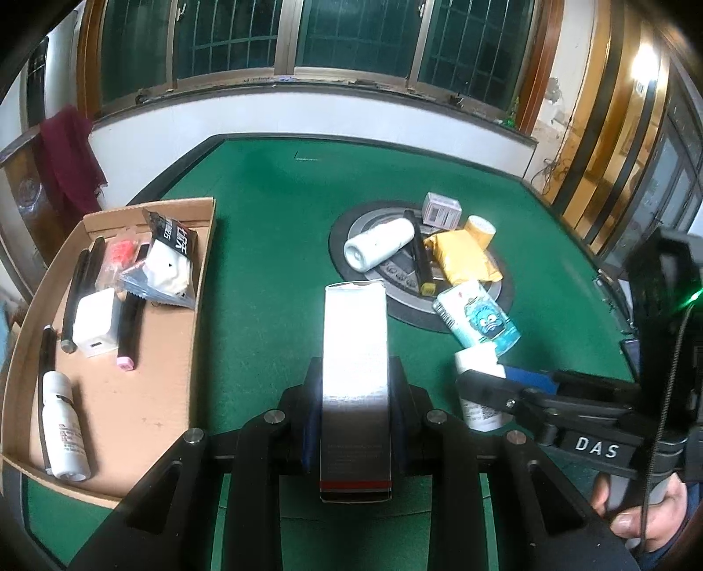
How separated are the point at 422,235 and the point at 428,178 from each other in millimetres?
216

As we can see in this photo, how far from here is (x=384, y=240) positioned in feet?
0.783

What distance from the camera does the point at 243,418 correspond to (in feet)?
0.488

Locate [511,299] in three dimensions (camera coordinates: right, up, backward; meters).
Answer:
(0.175, -0.001, -0.262)

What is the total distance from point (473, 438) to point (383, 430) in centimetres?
3.4

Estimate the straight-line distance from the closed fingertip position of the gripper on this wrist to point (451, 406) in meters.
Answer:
0.093

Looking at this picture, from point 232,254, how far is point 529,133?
1520 mm

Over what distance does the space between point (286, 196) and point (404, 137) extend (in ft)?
3.345

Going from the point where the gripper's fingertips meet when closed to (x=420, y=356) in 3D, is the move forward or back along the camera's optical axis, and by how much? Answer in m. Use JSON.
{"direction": "forward", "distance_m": 0.068}

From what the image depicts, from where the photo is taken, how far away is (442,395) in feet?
0.585

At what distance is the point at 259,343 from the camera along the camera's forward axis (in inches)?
7.37

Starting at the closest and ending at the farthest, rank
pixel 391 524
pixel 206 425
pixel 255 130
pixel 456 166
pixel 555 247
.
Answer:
1. pixel 391 524
2. pixel 206 425
3. pixel 555 247
4. pixel 456 166
5. pixel 255 130

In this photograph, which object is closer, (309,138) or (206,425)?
(206,425)

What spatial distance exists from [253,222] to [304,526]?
11.42 inches

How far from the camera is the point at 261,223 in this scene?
285mm

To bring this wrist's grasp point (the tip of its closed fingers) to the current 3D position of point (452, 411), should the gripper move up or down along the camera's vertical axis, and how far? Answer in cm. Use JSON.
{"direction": "down", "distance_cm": 4.5}

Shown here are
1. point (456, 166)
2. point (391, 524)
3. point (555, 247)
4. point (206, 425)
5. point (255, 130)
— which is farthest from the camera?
point (255, 130)

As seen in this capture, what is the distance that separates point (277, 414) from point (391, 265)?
0.207m

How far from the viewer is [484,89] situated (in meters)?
0.969

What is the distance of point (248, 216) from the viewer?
0.291 metres

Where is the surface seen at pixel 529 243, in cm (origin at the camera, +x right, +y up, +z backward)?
(28.7, 8.9, -36.4)

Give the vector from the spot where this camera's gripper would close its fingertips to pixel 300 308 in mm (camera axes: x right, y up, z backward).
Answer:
(-41, 27, -84)

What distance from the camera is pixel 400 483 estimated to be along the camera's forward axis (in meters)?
0.134

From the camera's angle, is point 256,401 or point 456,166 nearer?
point 256,401

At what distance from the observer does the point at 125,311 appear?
0.154 m

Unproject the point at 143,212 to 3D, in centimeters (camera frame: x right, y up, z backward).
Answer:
(-21.1, 8.6, -20.3)

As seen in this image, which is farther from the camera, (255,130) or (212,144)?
(255,130)
